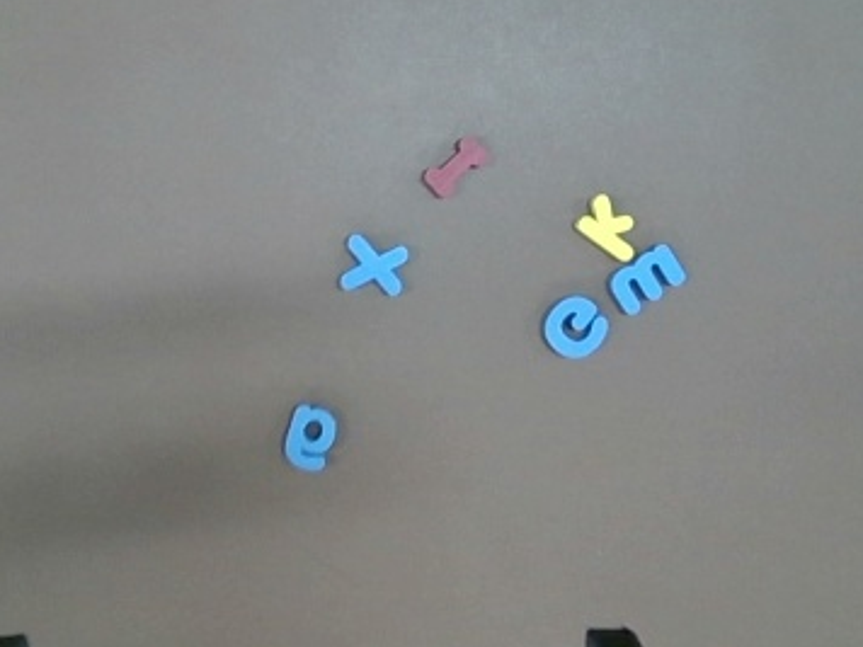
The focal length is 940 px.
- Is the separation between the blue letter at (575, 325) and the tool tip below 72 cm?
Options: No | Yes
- Yes
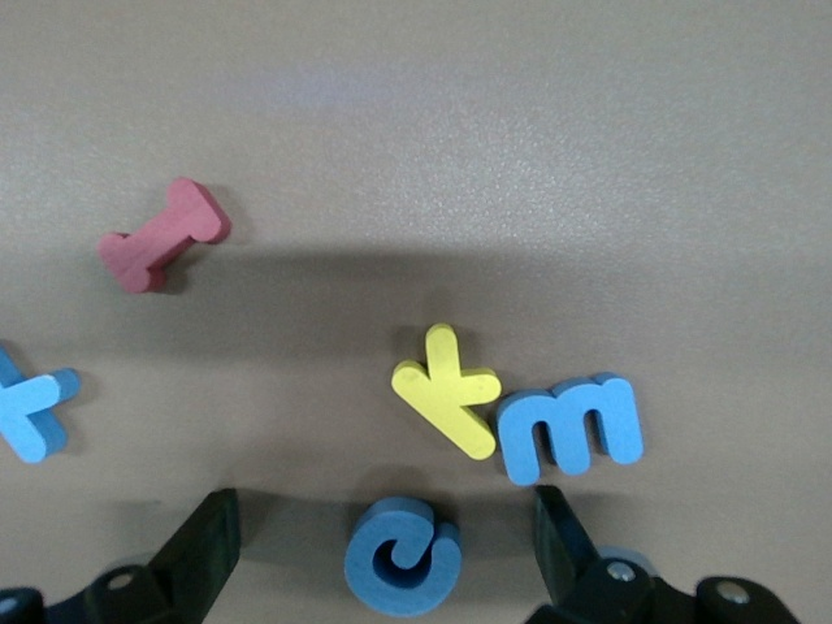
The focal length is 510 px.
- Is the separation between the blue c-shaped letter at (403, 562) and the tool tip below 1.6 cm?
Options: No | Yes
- No
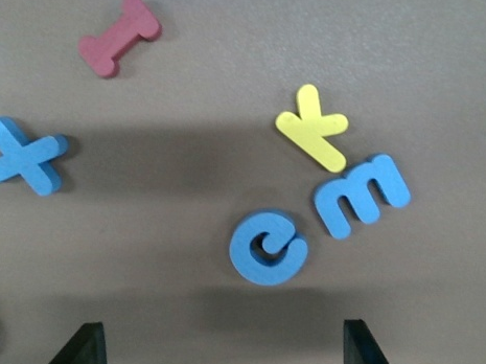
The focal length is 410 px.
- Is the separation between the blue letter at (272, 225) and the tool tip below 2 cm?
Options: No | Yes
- No
